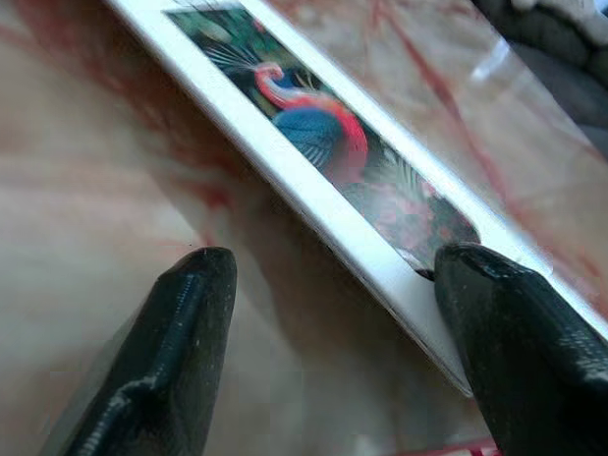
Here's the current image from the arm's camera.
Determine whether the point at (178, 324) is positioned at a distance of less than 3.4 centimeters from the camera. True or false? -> False
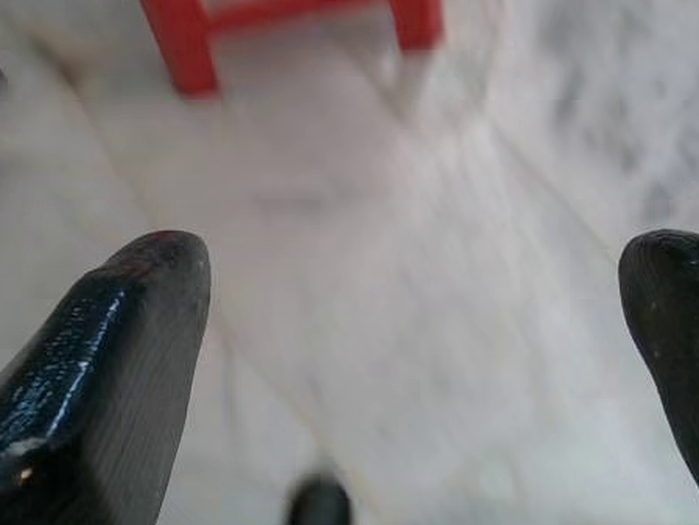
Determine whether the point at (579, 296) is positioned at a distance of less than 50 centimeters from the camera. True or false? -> False
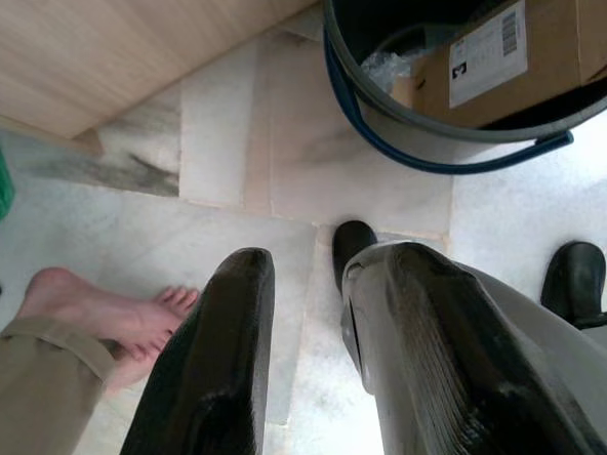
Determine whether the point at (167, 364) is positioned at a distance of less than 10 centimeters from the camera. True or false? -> True
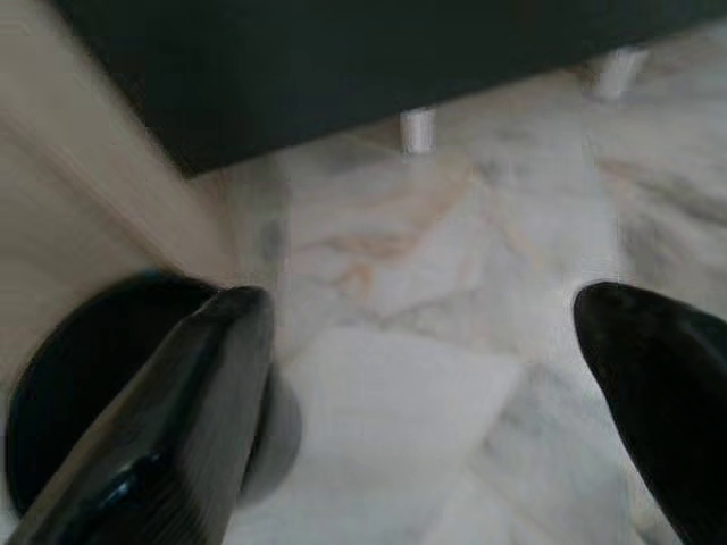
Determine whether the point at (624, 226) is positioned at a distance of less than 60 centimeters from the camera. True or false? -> False
